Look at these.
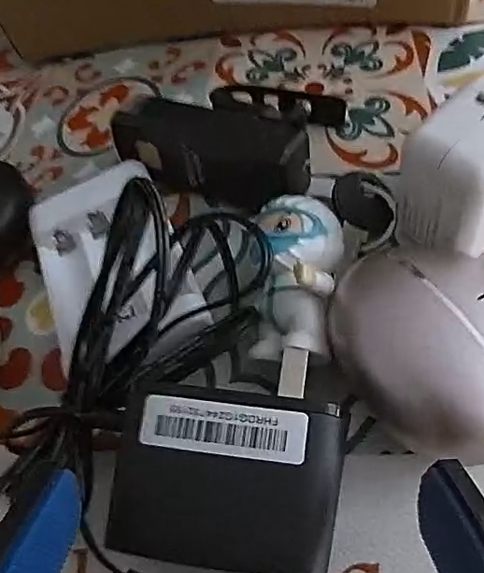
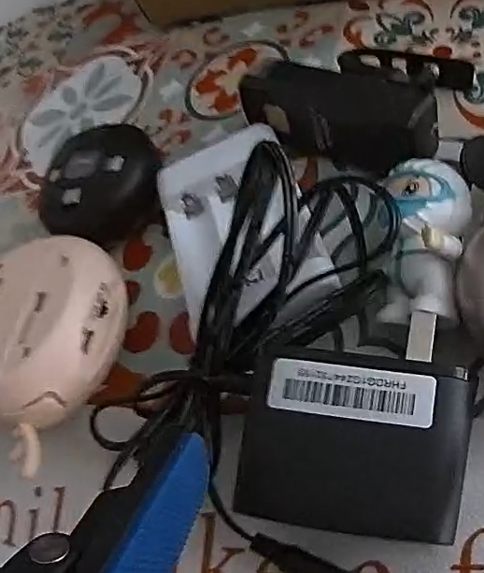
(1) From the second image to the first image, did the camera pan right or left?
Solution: right
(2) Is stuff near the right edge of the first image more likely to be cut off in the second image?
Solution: yes
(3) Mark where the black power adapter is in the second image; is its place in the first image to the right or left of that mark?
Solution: left
